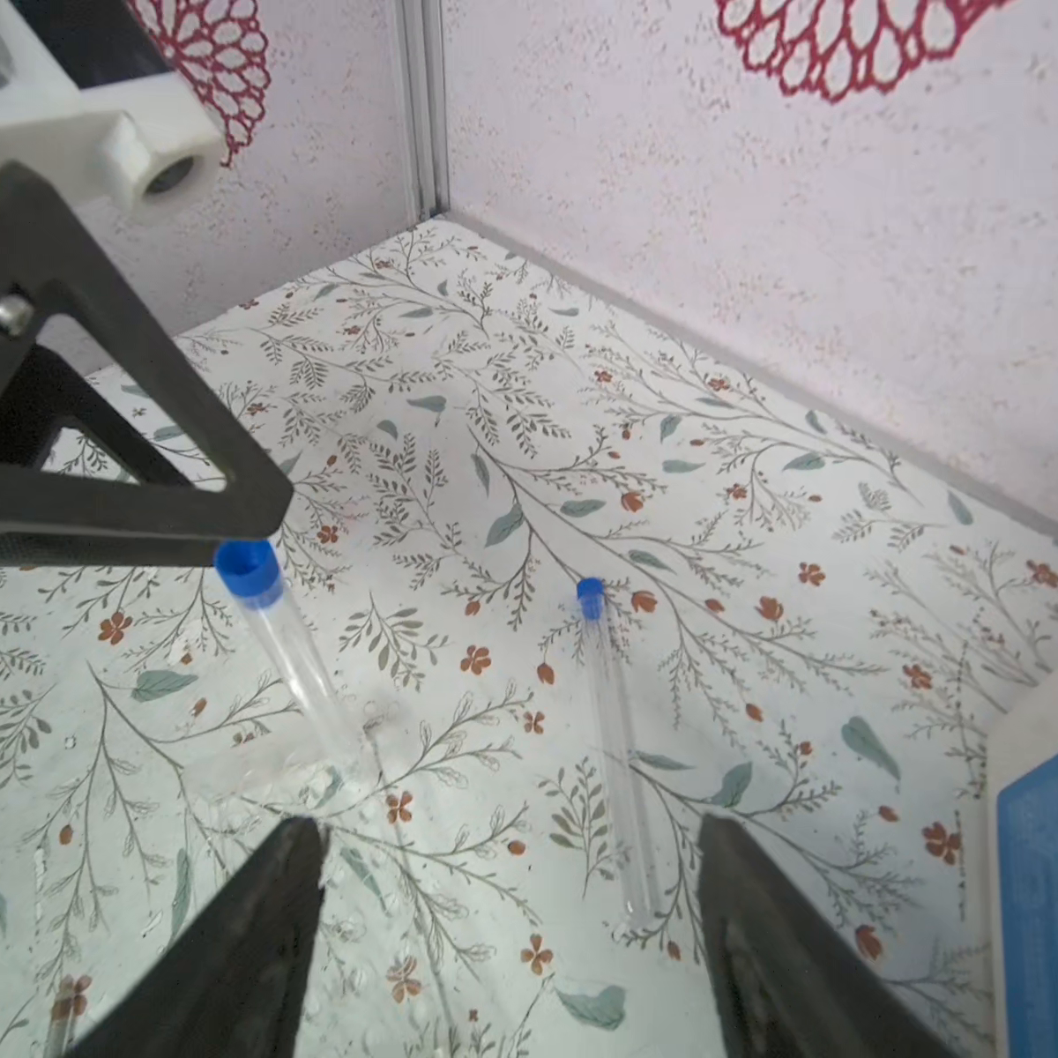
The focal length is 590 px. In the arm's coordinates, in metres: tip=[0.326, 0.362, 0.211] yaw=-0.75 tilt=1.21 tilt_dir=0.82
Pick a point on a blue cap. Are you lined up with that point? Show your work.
Blue cap: at (589, 589)
Spot straight below the gripper: (513, 999)
Error right in the image: about 0.047 m
Error up in the image: about 0.175 m
Image right, in the arm's axes = (cos(yaw), sin(yaw)) = (cos(-0.75), sin(-0.75)) = (0.732, -0.682)
Image up, in the arm's axes = (-sin(yaw), cos(yaw)) = (0.682, 0.732)
Move = error right * image right + error up * image up = 0.047 * (0.732, -0.682) + 0.175 * (0.682, 0.732) = (0.154, 0.096) m
Target = tip + move = (0.326, 0.362) + (0.154, 0.096) = (0.480, 0.458) m
Length of the move = sqrt(0.154^2 + 0.096^2) = 0.181 m
Lined up (within 0.02 m)? 0.181 >= 0.02, so no
